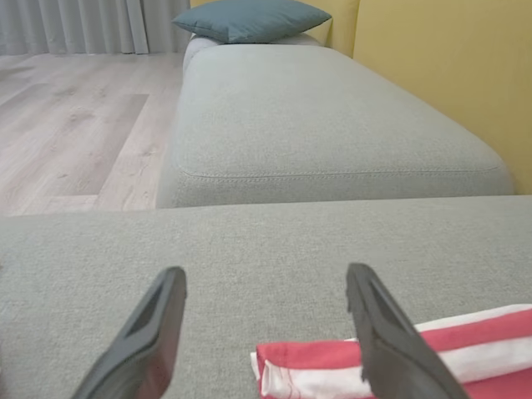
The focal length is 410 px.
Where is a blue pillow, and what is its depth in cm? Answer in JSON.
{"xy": [254, 18], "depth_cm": 154.0}
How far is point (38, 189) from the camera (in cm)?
127.8
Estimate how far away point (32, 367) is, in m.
0.243
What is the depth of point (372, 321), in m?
0.084
